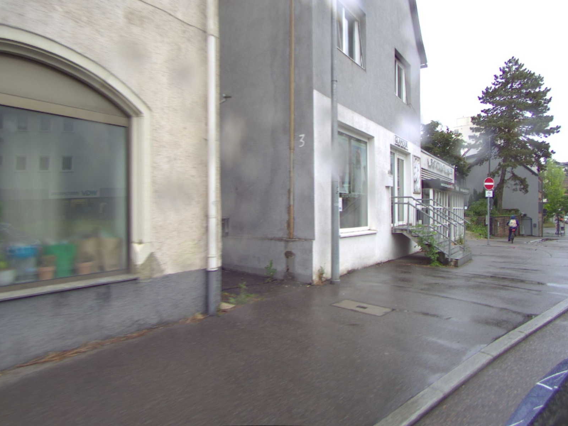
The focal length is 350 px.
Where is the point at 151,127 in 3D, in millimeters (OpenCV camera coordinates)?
(-1557, -964, 4054)

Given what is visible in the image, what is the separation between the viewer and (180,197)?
4377 millimetres

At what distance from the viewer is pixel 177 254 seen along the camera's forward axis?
430 centimetres

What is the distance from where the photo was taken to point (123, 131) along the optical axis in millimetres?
4127

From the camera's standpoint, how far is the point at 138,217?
157 inches

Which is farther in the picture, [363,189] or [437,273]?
[363,189]

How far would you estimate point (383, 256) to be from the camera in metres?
9.70

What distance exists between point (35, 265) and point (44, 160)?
1.05 metres

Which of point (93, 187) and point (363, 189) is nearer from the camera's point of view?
point (93, 187)

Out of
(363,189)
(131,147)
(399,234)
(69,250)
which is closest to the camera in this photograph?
(69,250)

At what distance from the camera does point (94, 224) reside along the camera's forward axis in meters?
4.15

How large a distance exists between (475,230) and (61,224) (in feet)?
99.8

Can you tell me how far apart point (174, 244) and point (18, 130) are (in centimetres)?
199

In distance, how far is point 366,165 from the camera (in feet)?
31.1

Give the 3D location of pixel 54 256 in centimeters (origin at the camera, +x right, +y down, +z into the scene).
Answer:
(-232, 42, 344)

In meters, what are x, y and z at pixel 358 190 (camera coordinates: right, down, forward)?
(1.87, -0.56, 8.96)

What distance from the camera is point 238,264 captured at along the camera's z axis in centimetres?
762

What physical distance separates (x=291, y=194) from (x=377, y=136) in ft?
12.2

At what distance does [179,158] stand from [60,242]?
161cm

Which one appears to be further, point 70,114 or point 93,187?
point 93,187

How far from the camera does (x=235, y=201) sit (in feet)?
25.4

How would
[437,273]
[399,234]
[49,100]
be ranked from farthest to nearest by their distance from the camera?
1. [399,234]
2. [437,273]
3. [49,100]

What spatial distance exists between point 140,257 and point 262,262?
11.8ft
